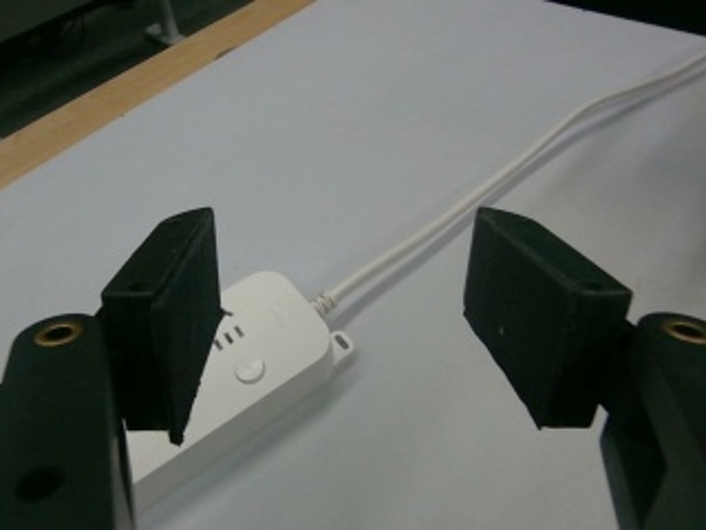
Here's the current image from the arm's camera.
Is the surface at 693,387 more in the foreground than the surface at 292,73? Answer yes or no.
Yes
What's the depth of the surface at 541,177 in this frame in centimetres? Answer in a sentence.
Seen from the camera, the surface at 541,177 lies at a depth of 36.5 centimeters.
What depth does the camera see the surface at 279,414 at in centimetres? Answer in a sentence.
The surface at 279,414 sits 25.3 centimeters from the camera.
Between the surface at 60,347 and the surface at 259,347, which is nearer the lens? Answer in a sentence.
The surface at 259,347 and the surface at 60,347 differ in depth, and the closer of them is the surface at 60,347.
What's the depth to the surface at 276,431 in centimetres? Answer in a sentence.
Relative to the camera, the surface at 276,431 sits at a depth of 25.1 centimeters.
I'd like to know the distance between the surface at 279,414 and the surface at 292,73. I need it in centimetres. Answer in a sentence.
Measured in 3D, the distance from the surface at 279,414 to the surface at 292,73 is 34.1 centimeters.
